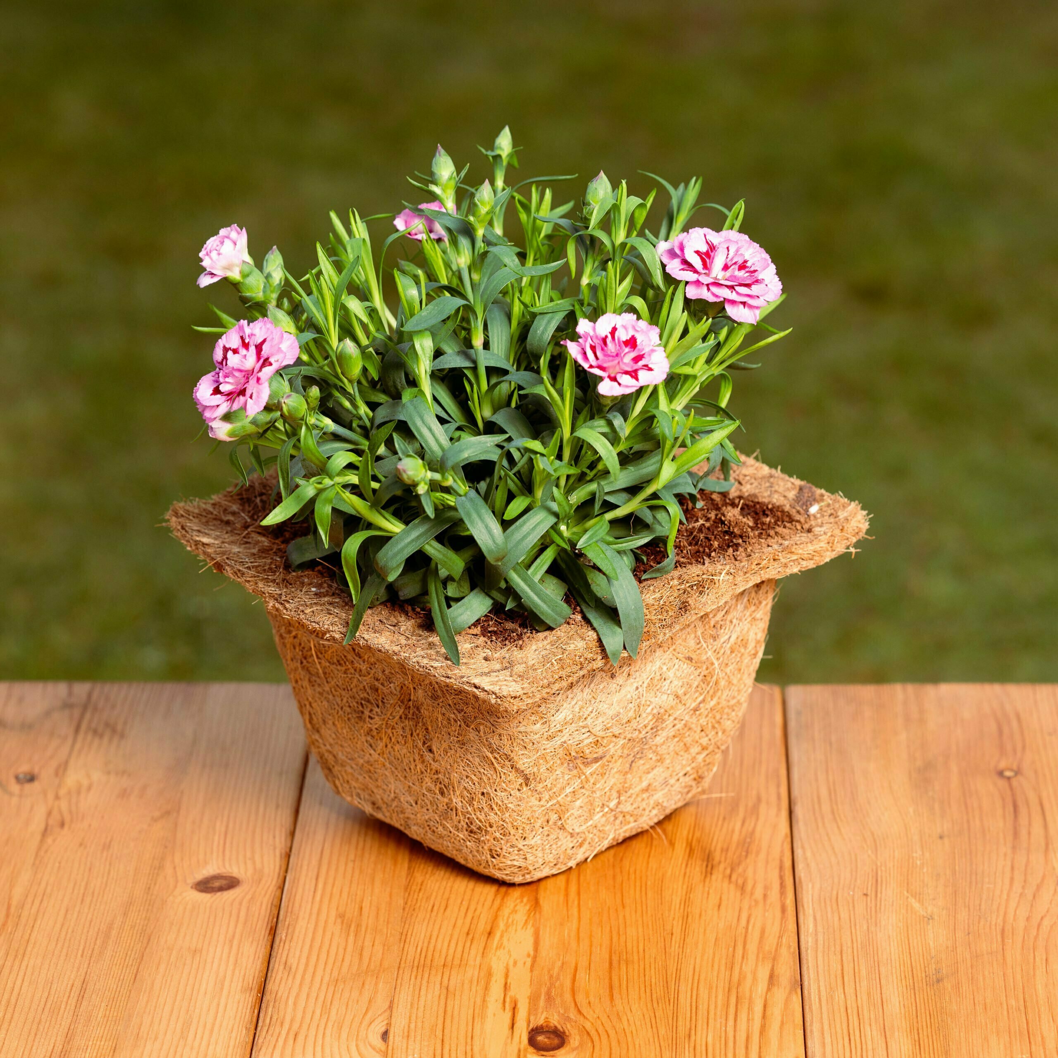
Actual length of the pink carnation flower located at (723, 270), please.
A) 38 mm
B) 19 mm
A)
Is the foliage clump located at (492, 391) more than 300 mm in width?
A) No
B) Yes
A)
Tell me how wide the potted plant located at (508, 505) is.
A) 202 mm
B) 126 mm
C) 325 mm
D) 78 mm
A)
